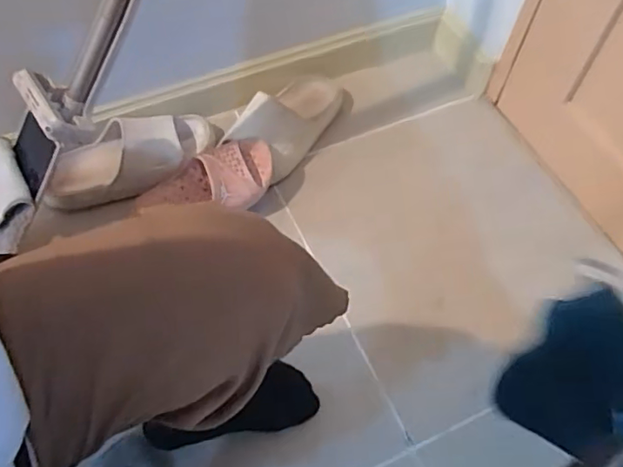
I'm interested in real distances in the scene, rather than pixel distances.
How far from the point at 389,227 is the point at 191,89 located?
408 mm

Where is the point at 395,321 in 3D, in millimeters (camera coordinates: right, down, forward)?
(124, 131, 821)

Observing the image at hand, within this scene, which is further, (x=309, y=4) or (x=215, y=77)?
(x=309, y=4)

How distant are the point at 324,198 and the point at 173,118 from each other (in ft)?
0.94

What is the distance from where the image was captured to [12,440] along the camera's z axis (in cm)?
37.2

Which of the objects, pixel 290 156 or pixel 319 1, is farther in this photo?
pixel 319 1

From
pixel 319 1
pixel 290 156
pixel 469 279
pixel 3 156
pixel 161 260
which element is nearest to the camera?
pixel 161 260

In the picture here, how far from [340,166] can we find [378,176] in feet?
0.23

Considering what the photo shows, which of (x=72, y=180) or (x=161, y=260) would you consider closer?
(x=161, y=260)

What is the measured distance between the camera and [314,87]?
101.9 centimetres

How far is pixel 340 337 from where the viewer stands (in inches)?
30.98

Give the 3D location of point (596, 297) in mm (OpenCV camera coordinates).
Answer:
(315, 71, 612)

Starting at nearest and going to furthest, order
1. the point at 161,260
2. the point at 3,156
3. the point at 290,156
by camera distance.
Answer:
the point at 161,260 → the point at 3,156 → the point at 290,156

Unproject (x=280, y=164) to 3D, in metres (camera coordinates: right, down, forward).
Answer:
(-0.052, -0.116, 0.931)

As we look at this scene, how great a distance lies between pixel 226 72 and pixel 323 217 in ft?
1.00

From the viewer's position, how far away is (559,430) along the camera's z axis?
560 millimetres

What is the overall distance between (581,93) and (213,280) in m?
0.73

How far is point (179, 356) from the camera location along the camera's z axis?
1.280 feet

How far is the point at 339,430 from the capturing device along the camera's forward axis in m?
0.72

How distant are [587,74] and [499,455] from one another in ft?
1.85

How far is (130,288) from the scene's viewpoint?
1.266 feet

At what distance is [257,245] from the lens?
1.243 ft

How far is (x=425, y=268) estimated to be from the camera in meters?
0.84
